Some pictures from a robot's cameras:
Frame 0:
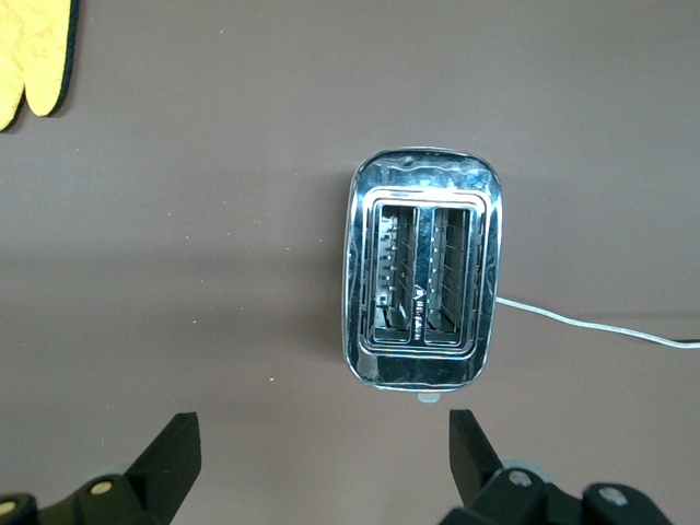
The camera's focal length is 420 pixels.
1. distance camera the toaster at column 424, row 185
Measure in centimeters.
40.8 cm
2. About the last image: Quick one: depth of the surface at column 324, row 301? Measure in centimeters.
60.9 cm
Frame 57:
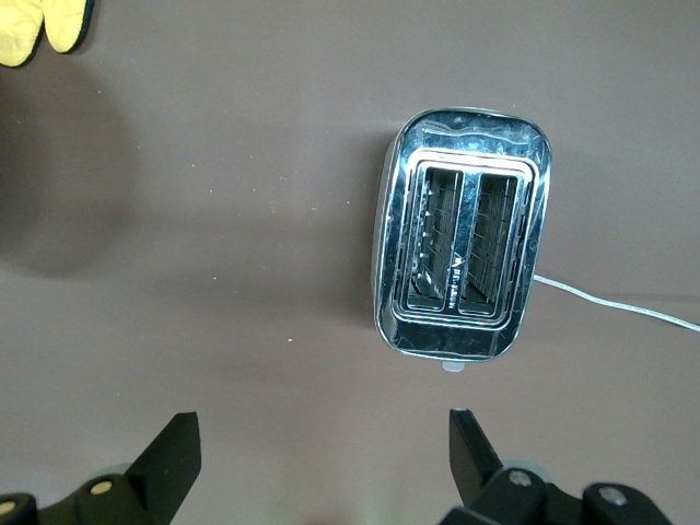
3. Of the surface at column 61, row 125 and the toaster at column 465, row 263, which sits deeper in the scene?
The surface at column 61, row 125
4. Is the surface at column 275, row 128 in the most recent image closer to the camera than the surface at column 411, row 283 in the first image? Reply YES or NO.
NO
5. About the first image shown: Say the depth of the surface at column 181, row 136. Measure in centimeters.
58.5 cm
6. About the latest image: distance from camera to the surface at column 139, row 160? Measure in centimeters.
57.7 cm
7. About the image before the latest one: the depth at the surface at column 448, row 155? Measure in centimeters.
41.2 cm
